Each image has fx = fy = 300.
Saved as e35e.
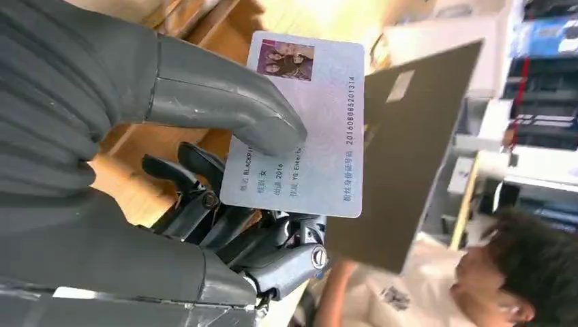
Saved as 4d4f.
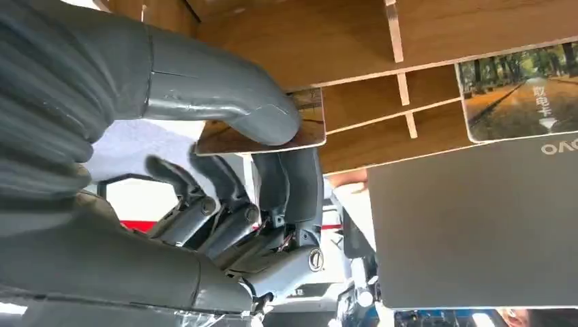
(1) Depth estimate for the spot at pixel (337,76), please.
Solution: 130 mm
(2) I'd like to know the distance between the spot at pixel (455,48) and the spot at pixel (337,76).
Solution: 49 mm
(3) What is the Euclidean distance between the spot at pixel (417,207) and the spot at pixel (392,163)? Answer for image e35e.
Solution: 71 mm
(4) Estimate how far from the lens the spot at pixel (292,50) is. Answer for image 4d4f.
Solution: 144 mm
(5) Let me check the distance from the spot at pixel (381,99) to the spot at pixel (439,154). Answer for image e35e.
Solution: 156 mm
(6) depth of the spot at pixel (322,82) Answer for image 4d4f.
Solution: 131 mm
